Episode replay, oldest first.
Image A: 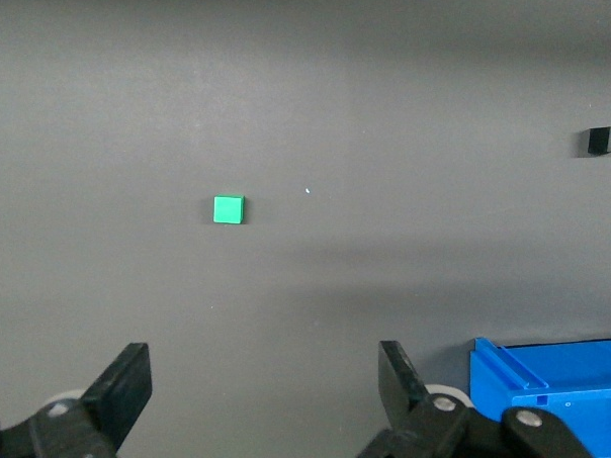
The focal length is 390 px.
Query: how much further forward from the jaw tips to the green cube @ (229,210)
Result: 39.0cm
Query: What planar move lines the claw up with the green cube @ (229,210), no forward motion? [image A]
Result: 7.6cm left / 4.1cm up
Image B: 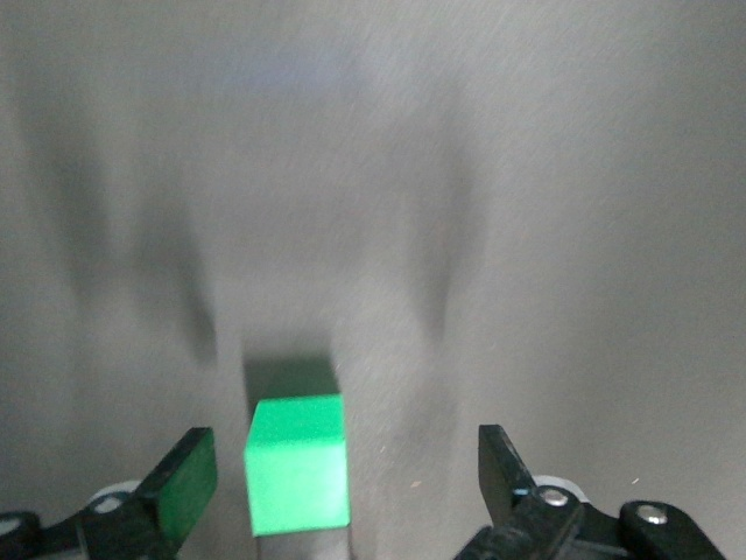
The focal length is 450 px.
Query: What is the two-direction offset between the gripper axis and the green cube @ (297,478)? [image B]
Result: 1.7cm left / 0.6cm down
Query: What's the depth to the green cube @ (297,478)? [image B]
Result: 15.9cm
